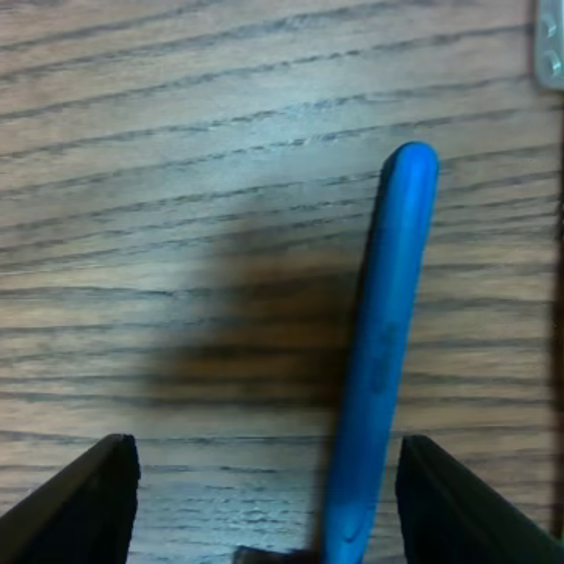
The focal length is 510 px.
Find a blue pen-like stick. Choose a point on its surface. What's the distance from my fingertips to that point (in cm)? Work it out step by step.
Where the fingertips would meet: pixel (257, 466), depth ≈ 9.5 cm
Blue pen-like stick: pixel (404, 210), depth ≈ 10.5 cm
Ahead = object depth − fingertip depth = 10.5 − 9.5 = 1.0 cm
Right of the fingertips ≈ 3.0 cm
Down from the fingertips ≈ -4.9 cm
Distance = √(ahead² + right² + down²) = √(1.0² + 3.0² + (-4.9)²) = 5.8 cm
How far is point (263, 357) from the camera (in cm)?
12.0
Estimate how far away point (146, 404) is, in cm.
12.2
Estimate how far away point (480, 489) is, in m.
0.07
